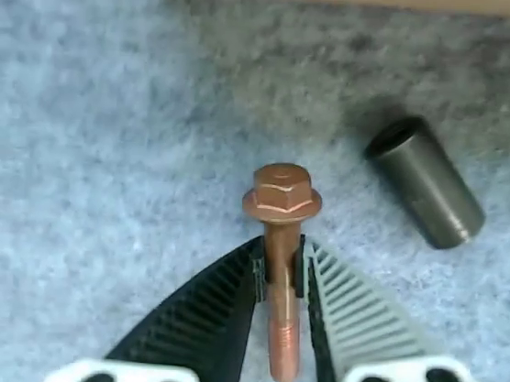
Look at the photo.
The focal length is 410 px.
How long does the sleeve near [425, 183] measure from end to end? 3.6 cm
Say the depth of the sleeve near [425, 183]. 10.3 cm
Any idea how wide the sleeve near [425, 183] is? 1.6 cm
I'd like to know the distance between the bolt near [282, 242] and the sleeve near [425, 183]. 4.0 cm
